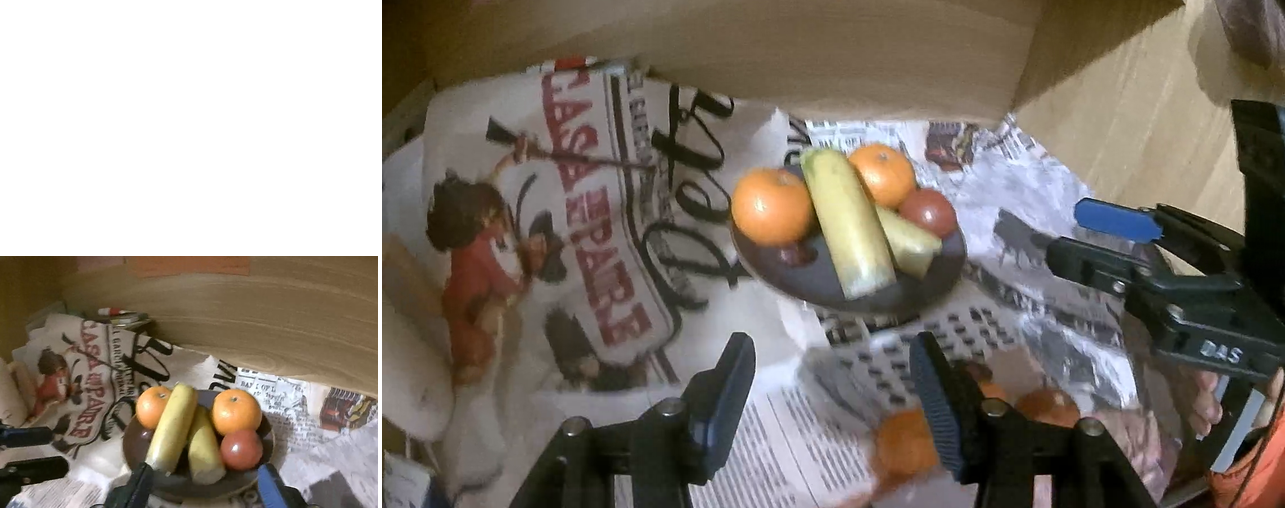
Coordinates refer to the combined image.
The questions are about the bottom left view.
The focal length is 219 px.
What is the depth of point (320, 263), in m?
0.224
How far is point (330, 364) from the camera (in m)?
0.314
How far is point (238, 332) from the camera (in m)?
0.349
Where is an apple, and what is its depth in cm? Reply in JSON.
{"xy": [241, 449], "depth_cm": 22.7}
